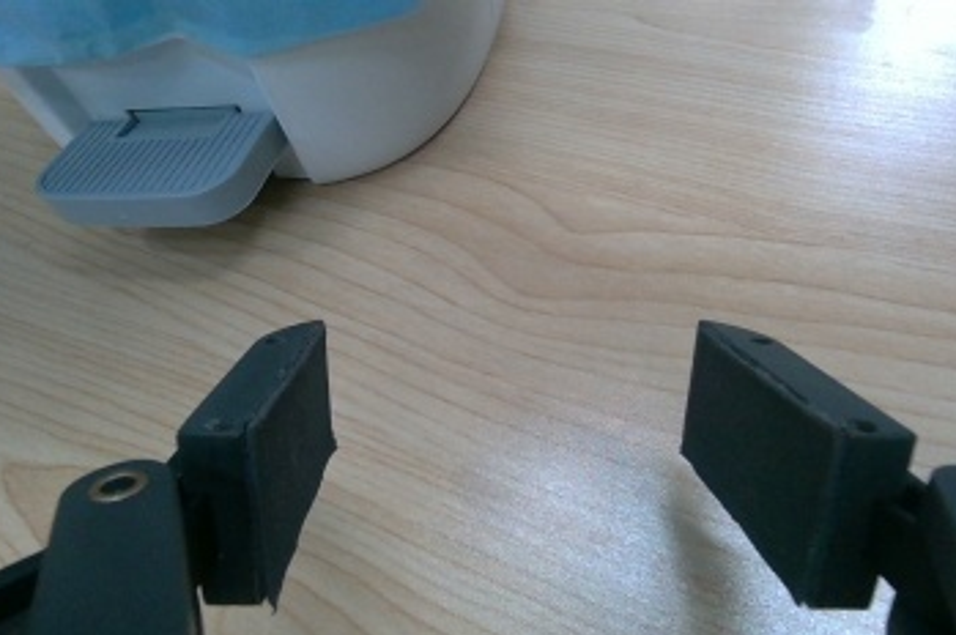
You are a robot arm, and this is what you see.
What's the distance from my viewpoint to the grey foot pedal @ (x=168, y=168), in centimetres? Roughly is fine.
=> 16 centimetres
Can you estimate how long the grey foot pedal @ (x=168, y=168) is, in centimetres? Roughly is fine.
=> 7 centimetres
